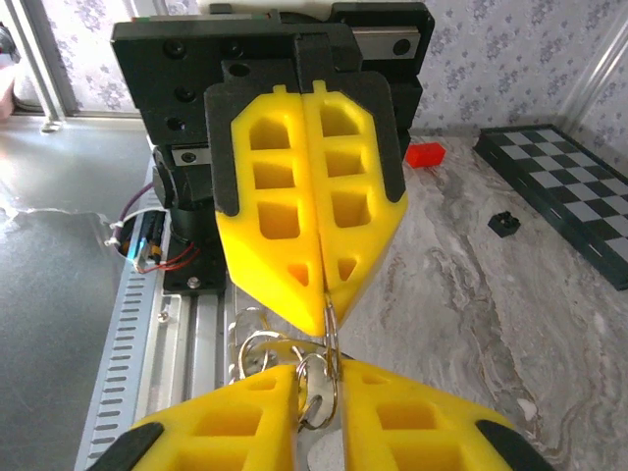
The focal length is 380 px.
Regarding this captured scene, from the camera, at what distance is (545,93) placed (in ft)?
2.629

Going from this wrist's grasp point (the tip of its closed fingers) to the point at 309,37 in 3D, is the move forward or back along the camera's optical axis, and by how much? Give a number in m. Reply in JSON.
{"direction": "forward", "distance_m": 0.022}

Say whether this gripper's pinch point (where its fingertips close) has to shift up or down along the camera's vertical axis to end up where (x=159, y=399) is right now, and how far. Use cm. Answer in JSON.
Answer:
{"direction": "down", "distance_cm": 11.8}

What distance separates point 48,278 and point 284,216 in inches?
17.56

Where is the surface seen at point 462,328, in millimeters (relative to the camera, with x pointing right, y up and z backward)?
(173, -109, -449)

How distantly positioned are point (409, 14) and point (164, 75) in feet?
0.278

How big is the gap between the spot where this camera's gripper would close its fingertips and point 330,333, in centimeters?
1.2

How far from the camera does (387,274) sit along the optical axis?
495mm

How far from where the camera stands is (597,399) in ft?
1.325

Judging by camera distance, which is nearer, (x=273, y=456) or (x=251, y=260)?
(x=273, y=456)

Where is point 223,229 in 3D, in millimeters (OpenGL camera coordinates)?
(-23, 2, -96)

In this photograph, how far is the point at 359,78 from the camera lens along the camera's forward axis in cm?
11.0

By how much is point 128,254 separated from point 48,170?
0.714 feet

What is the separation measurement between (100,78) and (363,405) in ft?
2.456

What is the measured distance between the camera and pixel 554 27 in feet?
2.305

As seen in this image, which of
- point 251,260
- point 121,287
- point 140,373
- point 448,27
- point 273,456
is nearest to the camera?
point 273,456

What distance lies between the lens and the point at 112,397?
1.156 feet

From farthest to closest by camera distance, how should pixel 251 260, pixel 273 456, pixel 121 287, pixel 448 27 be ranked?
pixel 448 27
pixel 121 287
pixel 251 260
pixel 273 456

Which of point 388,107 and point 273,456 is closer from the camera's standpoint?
point 273,456

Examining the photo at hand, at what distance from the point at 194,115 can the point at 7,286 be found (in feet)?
1.394

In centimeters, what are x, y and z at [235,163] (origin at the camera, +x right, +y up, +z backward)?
(-2.1, 1.9, -9.9)

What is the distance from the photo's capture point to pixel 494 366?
0.418 meters

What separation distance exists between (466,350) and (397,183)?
385mm

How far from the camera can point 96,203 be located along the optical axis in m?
0.522

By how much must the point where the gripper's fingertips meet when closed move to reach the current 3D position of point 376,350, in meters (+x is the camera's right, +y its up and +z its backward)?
(0.065, -0.089, -0.322)

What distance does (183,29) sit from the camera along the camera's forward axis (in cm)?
11.4

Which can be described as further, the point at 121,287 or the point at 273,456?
the point at 121,287
